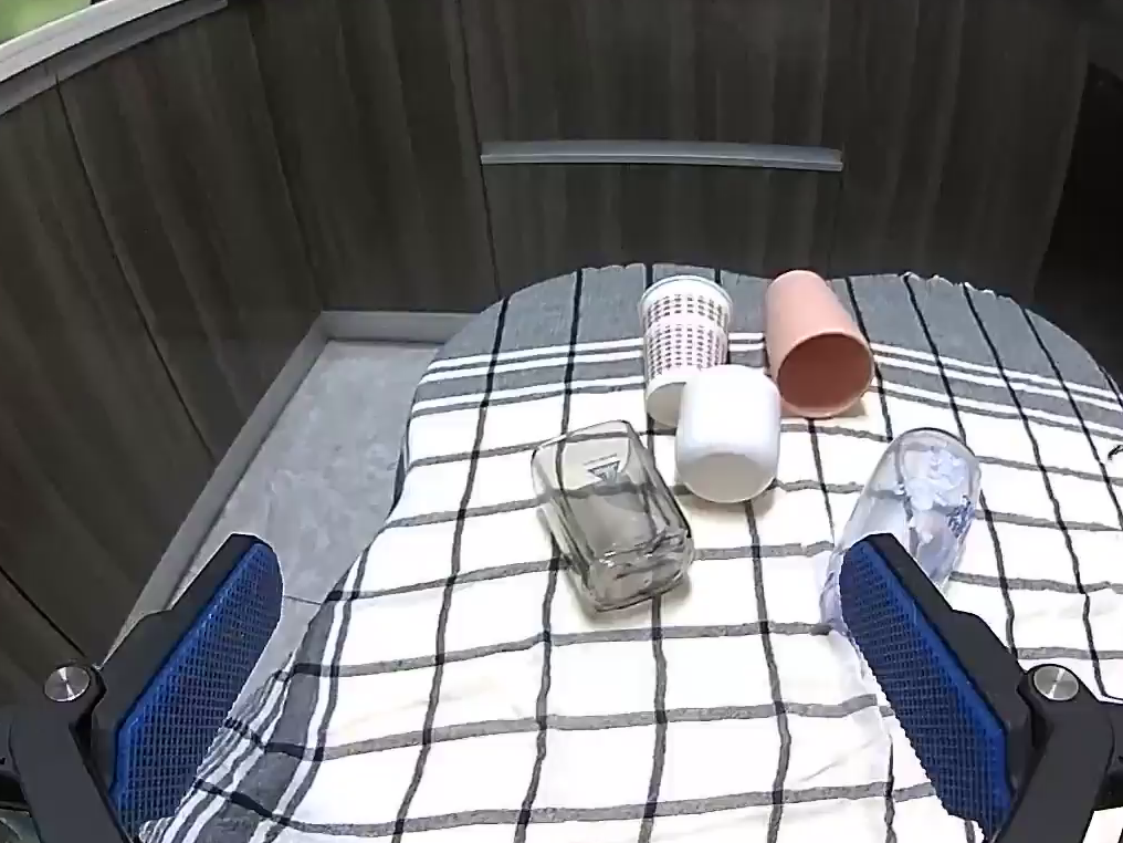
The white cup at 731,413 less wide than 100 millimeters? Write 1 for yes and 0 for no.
1
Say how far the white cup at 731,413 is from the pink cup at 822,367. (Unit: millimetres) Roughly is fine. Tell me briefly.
Somewhere around 121 millimeters.
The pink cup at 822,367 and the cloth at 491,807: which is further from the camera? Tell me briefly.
Probably the pink cup.
